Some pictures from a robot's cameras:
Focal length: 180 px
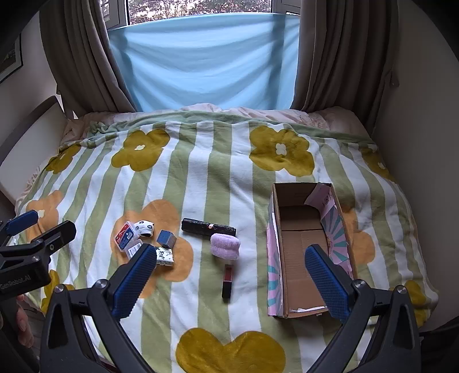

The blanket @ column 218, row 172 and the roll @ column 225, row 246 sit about 9.8in from each other.
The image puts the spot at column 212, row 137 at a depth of 25.7in.
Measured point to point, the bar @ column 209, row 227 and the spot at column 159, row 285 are 7.8in apart.
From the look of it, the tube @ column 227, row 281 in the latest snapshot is 14.4in from the camera.
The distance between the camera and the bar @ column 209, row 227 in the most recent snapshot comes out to 17.3in.
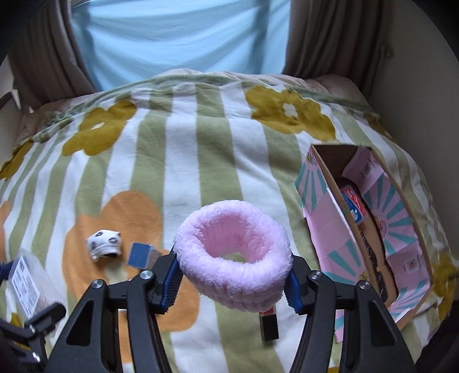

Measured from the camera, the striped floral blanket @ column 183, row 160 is 13.0in away.
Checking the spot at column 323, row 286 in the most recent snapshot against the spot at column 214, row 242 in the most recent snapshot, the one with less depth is the spot at column 323, row 286 in the most recent snapshot.
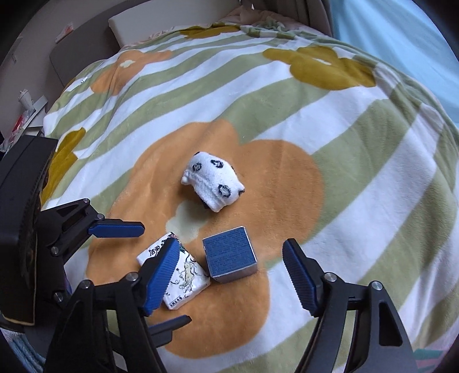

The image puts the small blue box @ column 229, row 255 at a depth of 4.9in.
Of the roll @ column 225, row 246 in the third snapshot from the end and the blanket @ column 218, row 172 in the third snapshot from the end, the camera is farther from the blanket.
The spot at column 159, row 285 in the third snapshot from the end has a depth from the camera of 14.3in.
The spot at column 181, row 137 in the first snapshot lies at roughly 25.9in from the camera.
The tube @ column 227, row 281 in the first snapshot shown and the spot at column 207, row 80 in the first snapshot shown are 40.4in apart.
